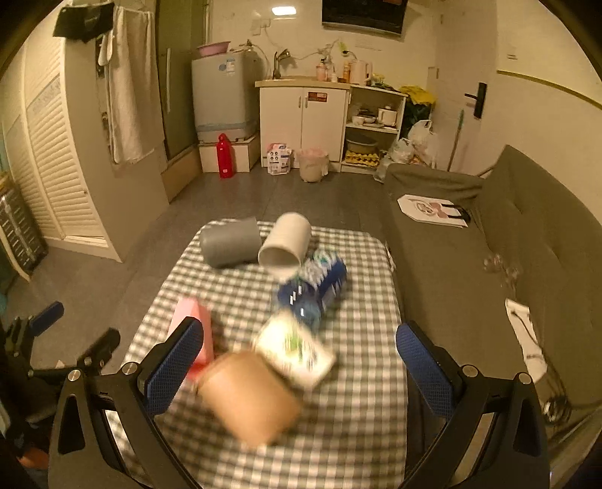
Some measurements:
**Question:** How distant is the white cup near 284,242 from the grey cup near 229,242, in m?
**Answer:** 0.092 m

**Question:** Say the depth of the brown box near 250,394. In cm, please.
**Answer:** The brown box near 250,394 sits about 17.4 cm away.

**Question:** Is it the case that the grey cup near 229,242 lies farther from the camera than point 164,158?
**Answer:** no

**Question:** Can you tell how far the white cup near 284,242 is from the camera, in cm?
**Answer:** About 34.8 cm.

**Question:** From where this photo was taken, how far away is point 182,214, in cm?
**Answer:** Somewhere near 140.7 cm.

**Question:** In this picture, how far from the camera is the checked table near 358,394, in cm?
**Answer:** Somewhere near 23.9 cm.

